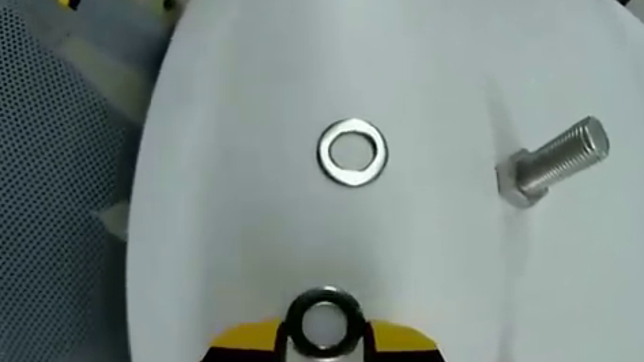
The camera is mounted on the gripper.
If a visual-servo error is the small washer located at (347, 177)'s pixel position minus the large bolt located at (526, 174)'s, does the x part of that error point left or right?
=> Left.
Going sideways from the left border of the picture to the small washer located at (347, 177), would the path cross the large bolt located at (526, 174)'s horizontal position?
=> No.
